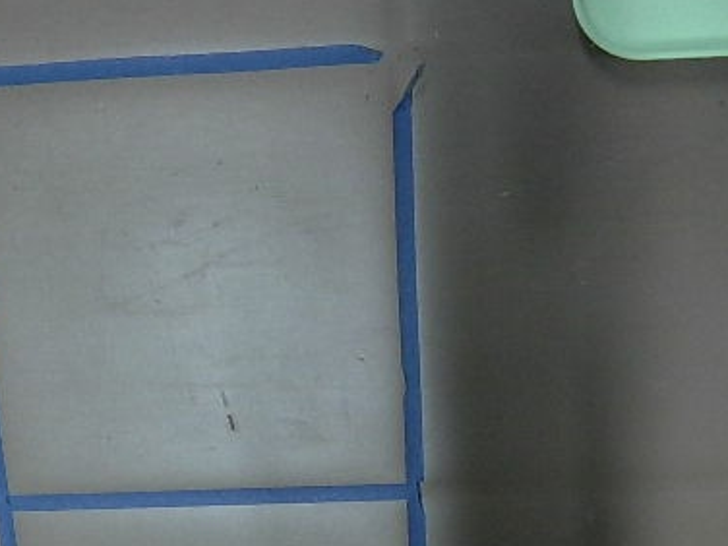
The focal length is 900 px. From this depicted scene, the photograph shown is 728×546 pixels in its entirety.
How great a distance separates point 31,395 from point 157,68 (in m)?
0.196

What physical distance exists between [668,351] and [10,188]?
364mm

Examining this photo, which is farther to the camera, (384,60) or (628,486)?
(628,486)

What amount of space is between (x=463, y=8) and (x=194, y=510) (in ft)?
1.021

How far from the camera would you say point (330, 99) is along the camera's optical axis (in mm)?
467

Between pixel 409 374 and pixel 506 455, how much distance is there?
0.235ft

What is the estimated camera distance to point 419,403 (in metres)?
0.492

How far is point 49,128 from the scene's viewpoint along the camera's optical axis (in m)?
0.475

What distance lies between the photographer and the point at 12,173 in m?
0.480

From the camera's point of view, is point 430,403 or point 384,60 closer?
point 384,60

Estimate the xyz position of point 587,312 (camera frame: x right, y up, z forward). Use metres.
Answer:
(0.120, -0.021, 0.480)

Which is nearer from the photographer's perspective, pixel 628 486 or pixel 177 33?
pixel 177 33

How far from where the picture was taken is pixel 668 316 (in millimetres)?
479

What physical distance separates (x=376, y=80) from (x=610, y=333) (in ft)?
0.601

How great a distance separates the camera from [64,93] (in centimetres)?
47.2

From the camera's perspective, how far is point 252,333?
1.606 ft

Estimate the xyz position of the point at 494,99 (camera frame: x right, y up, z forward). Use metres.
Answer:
(0.067, 0.088, 0.463)

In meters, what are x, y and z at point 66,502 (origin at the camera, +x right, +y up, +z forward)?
(-0.172, -0.133, 0.511)

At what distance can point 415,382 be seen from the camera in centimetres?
49.0

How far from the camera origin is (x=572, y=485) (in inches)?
19.56

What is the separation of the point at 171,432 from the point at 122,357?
0.166 ft
